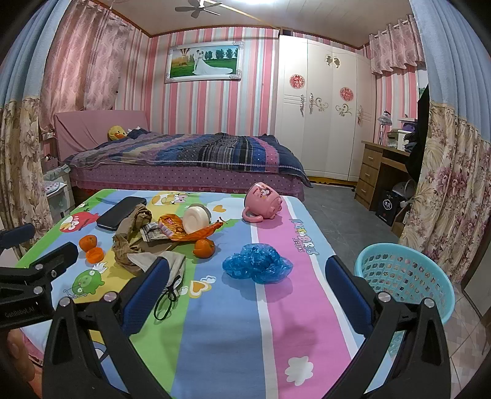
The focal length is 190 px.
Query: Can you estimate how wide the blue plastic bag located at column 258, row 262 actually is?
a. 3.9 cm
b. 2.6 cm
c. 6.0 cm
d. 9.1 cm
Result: c
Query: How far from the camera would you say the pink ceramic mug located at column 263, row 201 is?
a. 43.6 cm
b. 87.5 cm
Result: a
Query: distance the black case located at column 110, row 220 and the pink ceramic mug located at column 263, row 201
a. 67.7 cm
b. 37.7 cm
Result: b
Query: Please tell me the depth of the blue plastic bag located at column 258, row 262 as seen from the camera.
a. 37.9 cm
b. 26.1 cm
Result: b
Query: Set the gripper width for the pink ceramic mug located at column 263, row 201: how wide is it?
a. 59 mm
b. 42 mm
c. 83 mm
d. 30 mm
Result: c
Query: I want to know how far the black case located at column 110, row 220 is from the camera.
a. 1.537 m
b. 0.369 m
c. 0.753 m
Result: b
